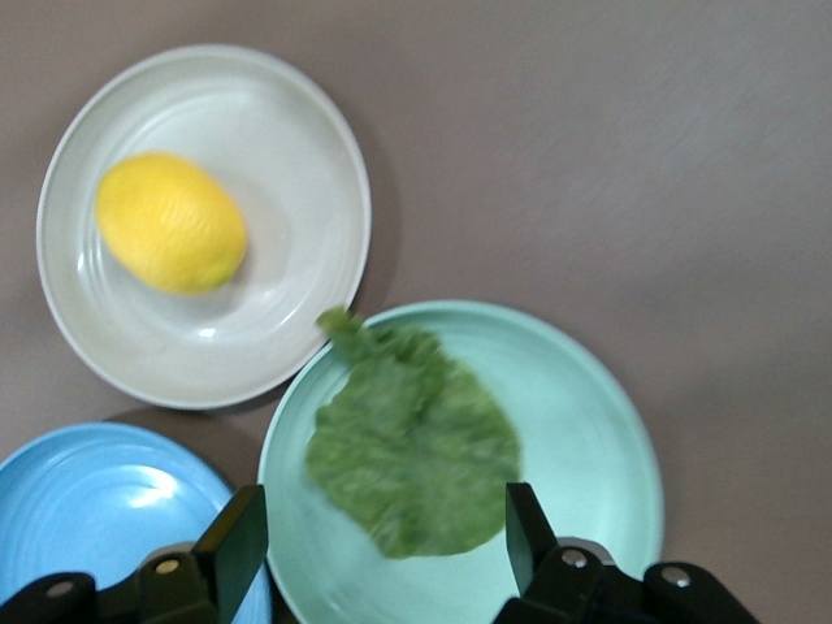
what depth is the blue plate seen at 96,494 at Roughly 291 mm
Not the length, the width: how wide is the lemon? Roughly 73 mm
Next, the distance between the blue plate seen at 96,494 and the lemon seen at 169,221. Roughly 176 mm
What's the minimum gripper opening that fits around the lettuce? Roughly 105 mm
